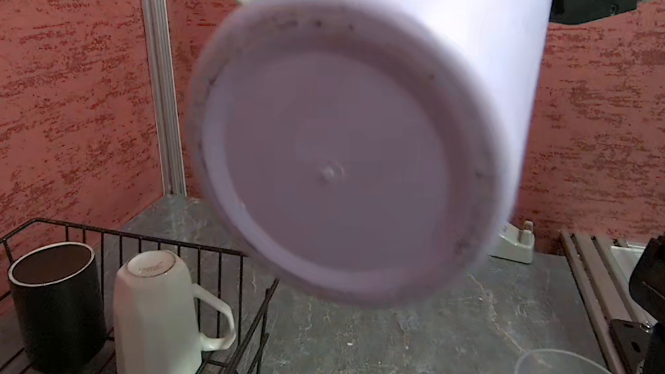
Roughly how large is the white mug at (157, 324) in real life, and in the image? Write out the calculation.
Actual size ≈ 12.3 cm
Opposite edges: (116, 276), (197, 371)
Apparent size = √((197 - 116)² + (371 - 276)²) = 125 px
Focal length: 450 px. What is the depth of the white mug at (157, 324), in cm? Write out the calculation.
Depth = focal length · actual size / apparent size = 450 · 12.3 / 125 = 44.3 cm
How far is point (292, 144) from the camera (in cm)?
8.9
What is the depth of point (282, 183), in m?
0.093
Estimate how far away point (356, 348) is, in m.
0.518
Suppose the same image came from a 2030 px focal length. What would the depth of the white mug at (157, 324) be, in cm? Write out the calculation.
Depth = focal length · actual size / apparent size = 2030 · 12.3 / 125 = 199.8 cm
